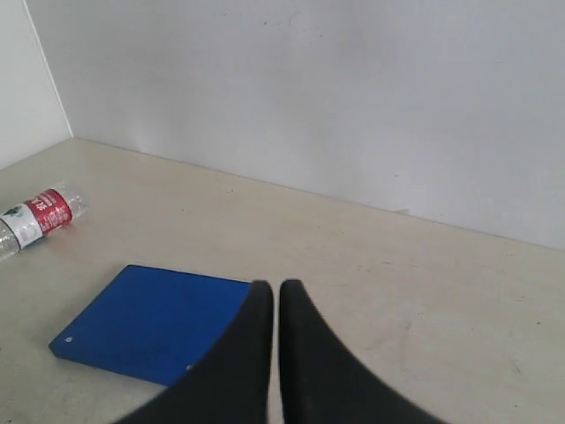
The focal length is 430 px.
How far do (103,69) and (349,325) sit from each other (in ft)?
2.282

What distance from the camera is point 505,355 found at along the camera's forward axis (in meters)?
0.456

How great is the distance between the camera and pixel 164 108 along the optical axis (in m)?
0.843

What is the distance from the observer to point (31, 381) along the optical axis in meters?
0.477

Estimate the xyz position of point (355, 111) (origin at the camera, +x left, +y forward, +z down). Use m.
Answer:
(-0.109, 0.636, -0.120)

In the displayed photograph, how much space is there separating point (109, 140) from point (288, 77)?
0.526m

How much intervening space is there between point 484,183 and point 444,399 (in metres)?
0.298

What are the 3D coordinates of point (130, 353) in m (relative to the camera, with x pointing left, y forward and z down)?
(0.163, 0.474, 0.173)

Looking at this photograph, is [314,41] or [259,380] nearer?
[259,380]

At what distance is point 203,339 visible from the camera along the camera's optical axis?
483 millimetres

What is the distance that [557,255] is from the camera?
0.580 metres

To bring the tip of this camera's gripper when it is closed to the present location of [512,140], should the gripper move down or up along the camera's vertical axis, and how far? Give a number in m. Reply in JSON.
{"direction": "up", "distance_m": 0.097}

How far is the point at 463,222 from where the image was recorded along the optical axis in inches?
25.26

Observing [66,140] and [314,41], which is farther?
[66,140]

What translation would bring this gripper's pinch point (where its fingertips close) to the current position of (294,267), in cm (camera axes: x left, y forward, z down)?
(-1.9, 48.0, 7.0)

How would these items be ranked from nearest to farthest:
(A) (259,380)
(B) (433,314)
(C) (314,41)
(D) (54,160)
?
1. (A) (259,380)
2. (B) (433,314)
3. (C) (314,41)
4. (D) (54,160)

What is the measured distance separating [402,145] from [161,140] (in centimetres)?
50.2

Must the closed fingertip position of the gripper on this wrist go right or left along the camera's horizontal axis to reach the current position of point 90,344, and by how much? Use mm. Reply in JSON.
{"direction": "left", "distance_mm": 212}

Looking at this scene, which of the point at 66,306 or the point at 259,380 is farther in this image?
the point at 66,306

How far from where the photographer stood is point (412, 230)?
64.9 cm

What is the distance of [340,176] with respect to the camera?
711mm

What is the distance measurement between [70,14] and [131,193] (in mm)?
365

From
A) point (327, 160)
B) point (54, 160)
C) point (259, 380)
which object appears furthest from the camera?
point (54, 160)

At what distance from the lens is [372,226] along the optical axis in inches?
26.27

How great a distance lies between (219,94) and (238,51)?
0.310 feet

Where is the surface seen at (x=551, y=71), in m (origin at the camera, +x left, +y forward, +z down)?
(-0.300, 0.487, -0.136)

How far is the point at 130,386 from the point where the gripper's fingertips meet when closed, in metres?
0.413
